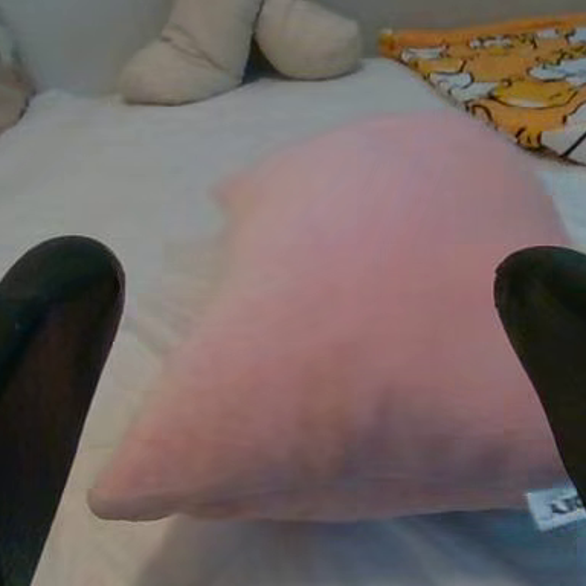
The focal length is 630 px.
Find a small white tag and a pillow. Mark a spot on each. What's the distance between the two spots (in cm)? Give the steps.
Small white tag: at (556, 508), depth ≈ 26.3 cm
Pillow: at (345, 383), depth ≈ 28.2 cm
Gap across the image ≈ 9.8 cm
Depth gap = 28.2 − 26.3 = 1.9 cm
Straight-line distance = √(gap across the image² + depth gap²) = √(9.8² + 1.9²) = 10.0 cm
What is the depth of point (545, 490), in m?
0.26
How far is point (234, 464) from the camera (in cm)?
28.5
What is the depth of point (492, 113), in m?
0.89
